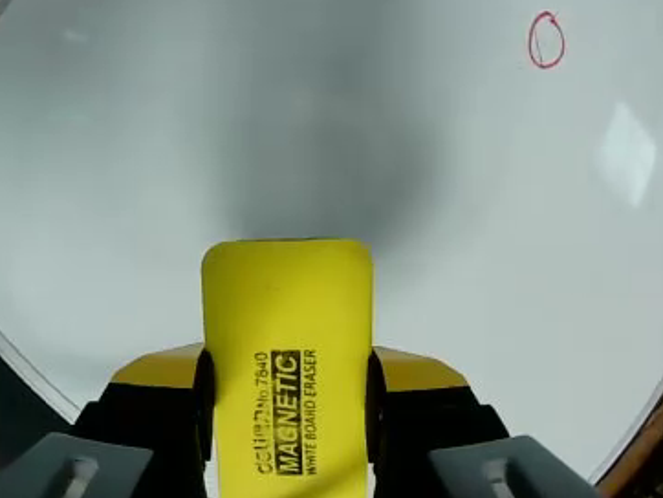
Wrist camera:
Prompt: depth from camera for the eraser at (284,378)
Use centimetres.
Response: 9.8 cm.

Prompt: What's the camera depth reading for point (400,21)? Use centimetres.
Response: 17.0 cm.

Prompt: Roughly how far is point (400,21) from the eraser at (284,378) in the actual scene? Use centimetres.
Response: 17.2 cm.

